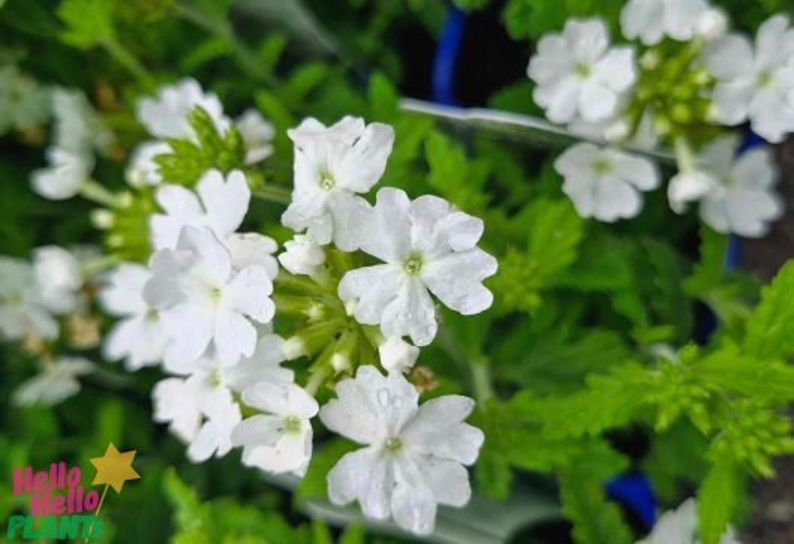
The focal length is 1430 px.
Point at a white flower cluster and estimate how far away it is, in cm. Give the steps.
Position in the image: (240, 309)
Edge pixels: (141, 102), (456, 502)
Span in pixels = √((456 - 141)² + (502 - 102)²) = 509 px
True span ≈ 6.3 cm
Depth = focal length · true span / span in pixels = 1430 · 6.3 / 509 = 17.7 cm
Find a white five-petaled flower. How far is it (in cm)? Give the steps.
Position in the image: (400, 448)
Edge pixels: (339, 382), (453, 505)
Span in pixels = √((453 - 339)² + (505 - 382)²) = 168 px
True span ≈ 2.1 cm
Depth = focal length · true span / span in pixels = 1430 · 2.1 / 168 = 17.9 cm
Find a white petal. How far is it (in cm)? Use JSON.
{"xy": [462, 280], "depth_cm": 17.3}
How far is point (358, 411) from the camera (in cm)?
17.4
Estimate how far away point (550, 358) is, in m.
0.224
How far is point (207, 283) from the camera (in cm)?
17.9
